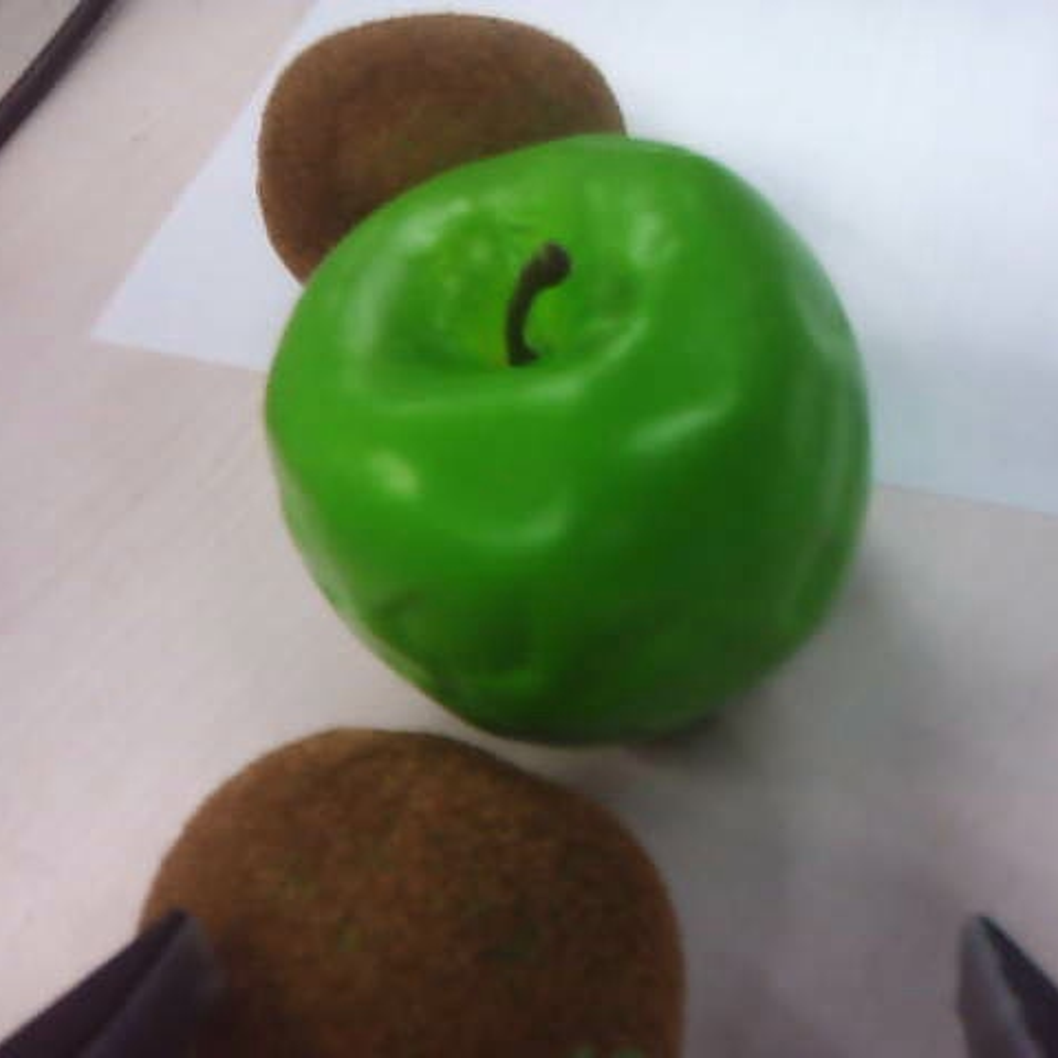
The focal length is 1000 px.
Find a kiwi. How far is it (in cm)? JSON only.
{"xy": [402, 893], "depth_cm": 10.1}
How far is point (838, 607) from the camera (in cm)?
16.3
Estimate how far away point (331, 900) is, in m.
0.101
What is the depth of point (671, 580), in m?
0.108
